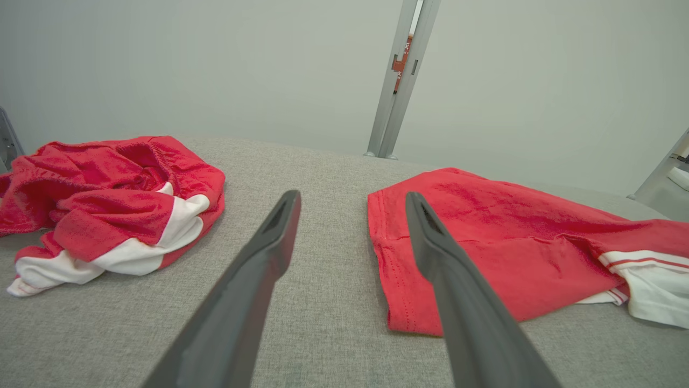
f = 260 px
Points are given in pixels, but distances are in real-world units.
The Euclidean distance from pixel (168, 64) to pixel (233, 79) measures 0.150 metres.
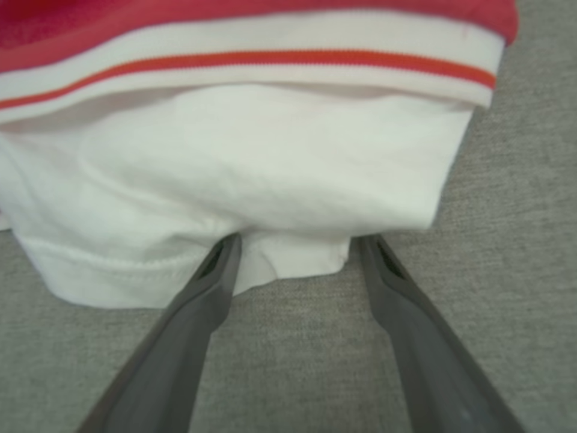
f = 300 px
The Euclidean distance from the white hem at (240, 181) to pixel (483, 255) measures 0.074 metres.
